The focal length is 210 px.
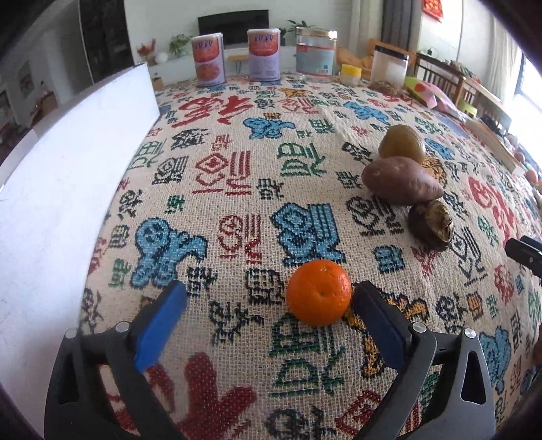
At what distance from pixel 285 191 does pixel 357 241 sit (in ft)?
0.220

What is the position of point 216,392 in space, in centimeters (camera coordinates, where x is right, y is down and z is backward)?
(-2.6, 8.7, -8.0)

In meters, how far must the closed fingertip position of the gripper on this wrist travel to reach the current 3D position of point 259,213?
0.047

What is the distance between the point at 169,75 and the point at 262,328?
302.7 cm

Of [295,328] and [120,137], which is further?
[120,137]

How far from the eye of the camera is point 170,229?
142mm

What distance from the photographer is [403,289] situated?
0.110 metres

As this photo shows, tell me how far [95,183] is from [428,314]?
0.281 m

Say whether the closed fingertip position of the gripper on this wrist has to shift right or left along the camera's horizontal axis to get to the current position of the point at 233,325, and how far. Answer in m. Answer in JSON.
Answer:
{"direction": "left", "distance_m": 0.018}

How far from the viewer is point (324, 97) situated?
299 mm

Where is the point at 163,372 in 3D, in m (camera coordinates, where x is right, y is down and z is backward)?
(-0.058, 0.082, -0.083)

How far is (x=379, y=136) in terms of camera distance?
8.65 inches

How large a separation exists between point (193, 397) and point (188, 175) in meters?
0.173

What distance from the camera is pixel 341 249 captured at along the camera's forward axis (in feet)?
0.424

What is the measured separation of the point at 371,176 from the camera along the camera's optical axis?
13.5 cm

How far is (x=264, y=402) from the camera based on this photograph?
0.252ft

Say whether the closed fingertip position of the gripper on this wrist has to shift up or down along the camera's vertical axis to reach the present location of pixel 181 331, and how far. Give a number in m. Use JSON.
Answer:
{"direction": "down", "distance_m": 0.025}

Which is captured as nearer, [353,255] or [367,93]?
[353,255]

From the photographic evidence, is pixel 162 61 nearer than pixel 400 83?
No

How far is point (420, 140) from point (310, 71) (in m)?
0.316

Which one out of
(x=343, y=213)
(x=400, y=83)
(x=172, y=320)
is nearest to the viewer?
(x=172, y=320)

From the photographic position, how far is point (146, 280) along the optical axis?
0.117 meters

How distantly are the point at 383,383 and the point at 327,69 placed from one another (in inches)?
19.28

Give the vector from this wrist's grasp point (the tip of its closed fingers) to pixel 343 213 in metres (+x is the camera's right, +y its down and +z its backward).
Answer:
(0.056, -0.043, -0.017)

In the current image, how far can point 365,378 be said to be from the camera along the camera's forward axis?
0.080 metres

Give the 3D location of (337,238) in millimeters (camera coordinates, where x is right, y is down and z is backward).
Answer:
(46, 10, -135)

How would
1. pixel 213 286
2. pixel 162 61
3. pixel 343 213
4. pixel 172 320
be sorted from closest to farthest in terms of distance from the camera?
1. pixel 172 320
2. pixel 213 286
3. pixel 343 213
4. pixel 162 61
